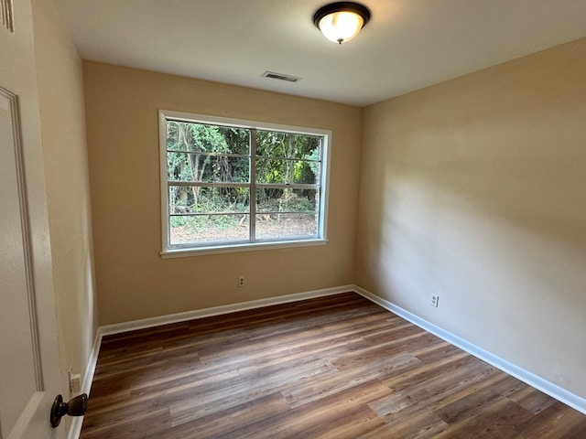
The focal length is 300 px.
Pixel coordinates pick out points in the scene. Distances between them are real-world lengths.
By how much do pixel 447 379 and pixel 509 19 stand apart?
249 centimetres

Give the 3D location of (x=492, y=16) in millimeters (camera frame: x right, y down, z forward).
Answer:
(1177, -1199, 1756)

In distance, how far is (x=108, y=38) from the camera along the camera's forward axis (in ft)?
6.98

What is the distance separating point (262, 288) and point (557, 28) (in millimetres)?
3298

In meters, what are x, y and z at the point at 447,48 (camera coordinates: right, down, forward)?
(1.12, -1.25, 2.16)

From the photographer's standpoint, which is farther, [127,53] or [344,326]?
[344,326]

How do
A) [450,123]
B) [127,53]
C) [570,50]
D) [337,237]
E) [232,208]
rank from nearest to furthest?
1. [570,50]
2. [127,53]
3. [450,123]
4. [232,208]
5. [337,237]

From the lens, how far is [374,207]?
12.3 feet

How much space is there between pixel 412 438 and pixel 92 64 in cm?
363

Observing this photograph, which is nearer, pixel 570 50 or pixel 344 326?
pixel 570 50

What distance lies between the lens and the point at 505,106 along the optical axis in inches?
93.4

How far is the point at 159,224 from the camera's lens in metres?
2.93

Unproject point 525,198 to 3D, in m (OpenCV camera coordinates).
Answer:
(1.77, -0.16, 2.27)

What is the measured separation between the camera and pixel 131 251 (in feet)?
9.34

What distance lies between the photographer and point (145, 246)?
9.50 feet

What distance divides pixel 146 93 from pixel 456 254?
10.7 ft

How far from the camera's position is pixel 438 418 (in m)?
1.92

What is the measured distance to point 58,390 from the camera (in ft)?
2.48

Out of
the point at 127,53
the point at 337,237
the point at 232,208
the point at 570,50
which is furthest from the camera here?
the point at 337,237

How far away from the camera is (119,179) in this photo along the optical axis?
2.73 meters

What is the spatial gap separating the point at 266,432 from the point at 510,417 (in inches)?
62.3

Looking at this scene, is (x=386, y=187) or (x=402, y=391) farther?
(x=386, y=187)

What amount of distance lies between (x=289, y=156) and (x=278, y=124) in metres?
0.42
